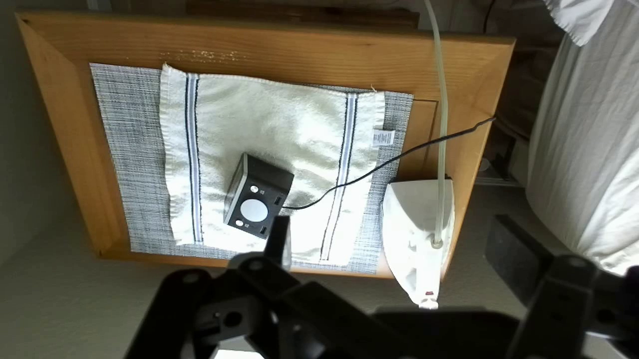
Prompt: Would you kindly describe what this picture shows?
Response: A small boxy black device with a cable sits on a white striped cloth over a grey mat on a wooden tabletop, next to a white object with a pale cord, with dark gripper parts in the foreground.

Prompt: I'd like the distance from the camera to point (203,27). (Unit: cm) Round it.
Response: 47 centimetres.

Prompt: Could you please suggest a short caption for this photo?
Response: Black device on a cloth-covered wooden table

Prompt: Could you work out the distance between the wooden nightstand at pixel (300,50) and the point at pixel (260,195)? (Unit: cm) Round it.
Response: 20 centimetres.

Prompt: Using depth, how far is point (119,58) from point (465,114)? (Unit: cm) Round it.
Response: 49 centimetres.

